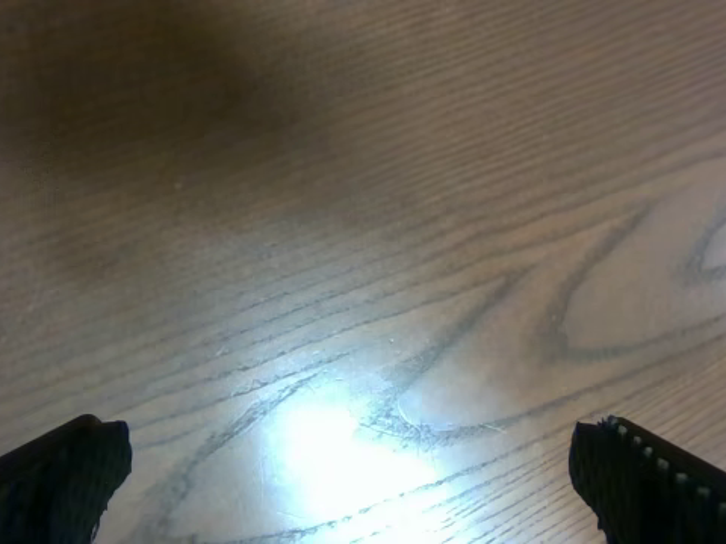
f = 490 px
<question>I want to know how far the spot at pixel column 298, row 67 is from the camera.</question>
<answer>21.0 cm</answer>
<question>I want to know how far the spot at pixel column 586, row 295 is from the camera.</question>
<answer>25.7 cm</answer>
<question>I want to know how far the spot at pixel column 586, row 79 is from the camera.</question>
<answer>24.8 cm</answer>
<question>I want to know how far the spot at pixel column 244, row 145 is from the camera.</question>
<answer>20.6 cm</answer>
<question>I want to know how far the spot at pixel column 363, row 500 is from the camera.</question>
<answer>23.3 cm</answer>
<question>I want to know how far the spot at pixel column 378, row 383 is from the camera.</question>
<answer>23.0 cm</answer>
